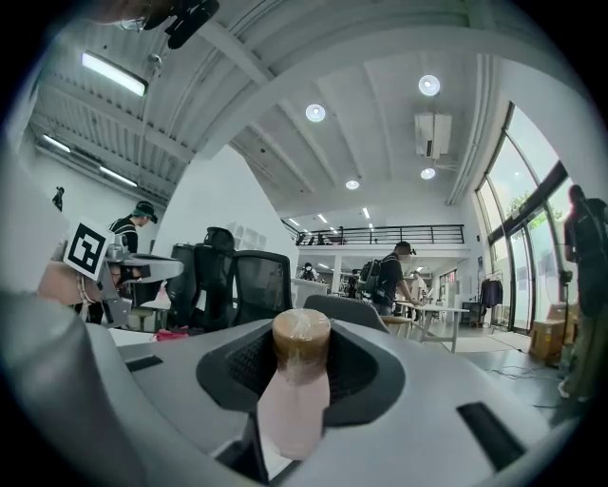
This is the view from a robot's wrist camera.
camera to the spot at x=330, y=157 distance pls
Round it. Approximately 5.2 meters
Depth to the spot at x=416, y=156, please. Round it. Approximately 3.9 meters
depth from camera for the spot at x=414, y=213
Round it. Approximately 4.8 meters
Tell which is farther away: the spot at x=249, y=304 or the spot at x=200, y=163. The spot at x=200, y=163
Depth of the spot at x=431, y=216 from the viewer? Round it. Approximately 4.4 meters
